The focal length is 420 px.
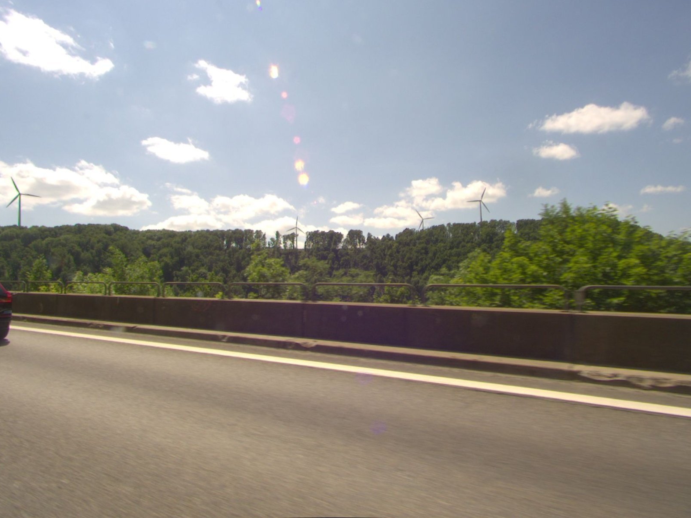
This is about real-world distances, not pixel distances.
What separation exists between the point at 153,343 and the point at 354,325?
4419 mm

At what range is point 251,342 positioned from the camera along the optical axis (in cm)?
877

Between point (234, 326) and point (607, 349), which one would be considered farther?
point (234, 326)

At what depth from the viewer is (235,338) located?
8978 mm

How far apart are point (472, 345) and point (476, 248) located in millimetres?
9314

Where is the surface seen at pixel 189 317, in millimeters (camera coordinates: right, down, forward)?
(-3991, 1441, 10661)

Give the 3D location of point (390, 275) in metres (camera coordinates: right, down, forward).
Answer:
(2.36, 0.85, 22.39)

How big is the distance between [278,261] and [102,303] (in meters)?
6.35

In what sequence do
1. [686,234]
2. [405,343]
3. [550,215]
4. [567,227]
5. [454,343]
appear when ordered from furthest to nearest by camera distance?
1. [550,215]
2. [567,227]
3. [686,234]
4. [405,343]
5. [454,343]

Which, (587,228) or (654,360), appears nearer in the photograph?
(654,360)

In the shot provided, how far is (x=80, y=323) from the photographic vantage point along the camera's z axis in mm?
11903

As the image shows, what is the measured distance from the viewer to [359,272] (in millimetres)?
16516

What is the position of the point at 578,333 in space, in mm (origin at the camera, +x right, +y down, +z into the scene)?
(3438, 1069, 6366)

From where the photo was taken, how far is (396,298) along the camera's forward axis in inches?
882

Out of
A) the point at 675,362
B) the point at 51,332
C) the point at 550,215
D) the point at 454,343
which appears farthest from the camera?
the point at 550,215

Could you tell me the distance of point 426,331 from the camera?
24.8ft

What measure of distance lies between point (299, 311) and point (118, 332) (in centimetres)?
524

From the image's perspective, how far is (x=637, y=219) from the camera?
12.8 meters

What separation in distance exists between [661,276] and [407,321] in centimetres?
789

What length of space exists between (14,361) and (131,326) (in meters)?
3.68

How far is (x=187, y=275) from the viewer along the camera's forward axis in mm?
26200

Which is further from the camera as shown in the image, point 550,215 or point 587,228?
point 550,215

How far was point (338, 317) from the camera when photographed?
8.51 metres
